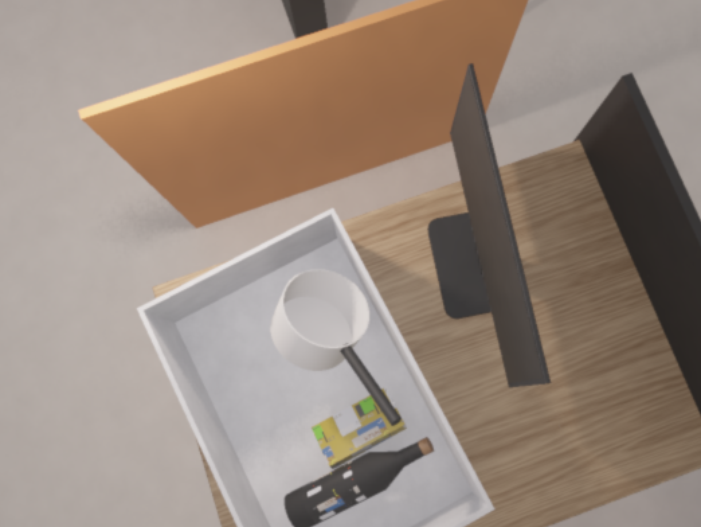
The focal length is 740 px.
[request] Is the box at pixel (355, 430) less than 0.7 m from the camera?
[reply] no
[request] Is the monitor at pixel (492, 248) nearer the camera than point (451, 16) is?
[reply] yes
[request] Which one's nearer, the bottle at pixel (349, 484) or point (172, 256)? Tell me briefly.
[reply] Closer: the bottle at pixel (349, 484)
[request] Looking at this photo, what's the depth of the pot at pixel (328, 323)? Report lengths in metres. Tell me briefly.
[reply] Looks like 1.5 m.
